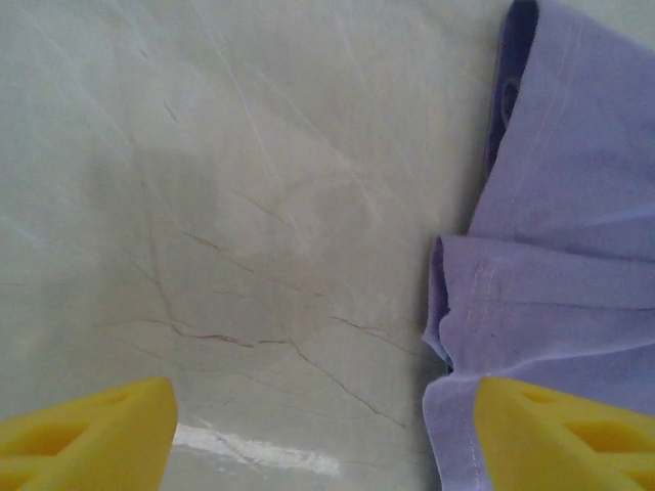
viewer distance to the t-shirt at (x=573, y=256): 15.6 centimeters
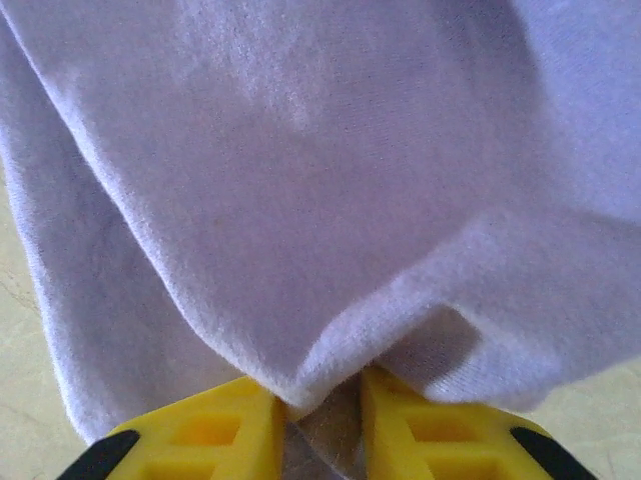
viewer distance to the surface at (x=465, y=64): 9.6 centimeters
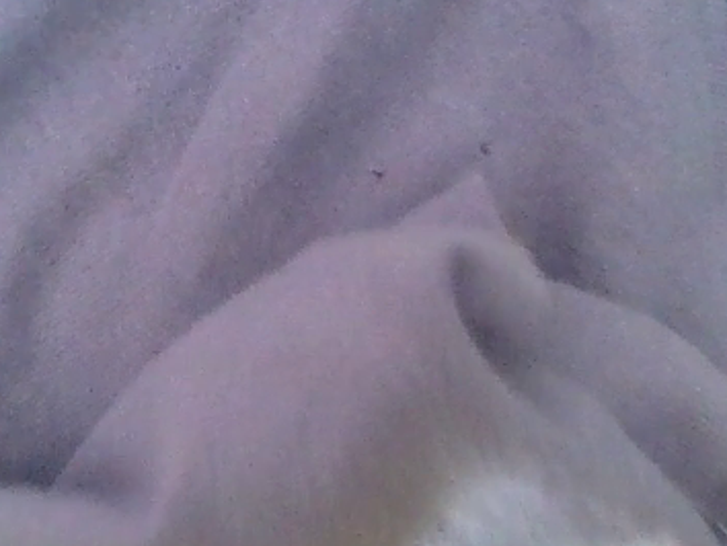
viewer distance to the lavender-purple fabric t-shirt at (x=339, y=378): 7.8 centimeters
